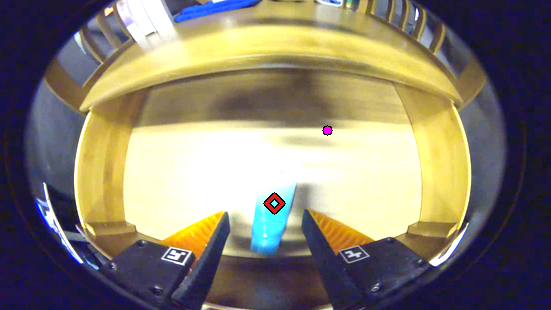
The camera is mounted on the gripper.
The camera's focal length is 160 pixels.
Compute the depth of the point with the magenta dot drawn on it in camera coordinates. 19.2 cm.
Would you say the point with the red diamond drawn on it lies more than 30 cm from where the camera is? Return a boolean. False
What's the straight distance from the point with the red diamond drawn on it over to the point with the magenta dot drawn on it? 11.9 cm.
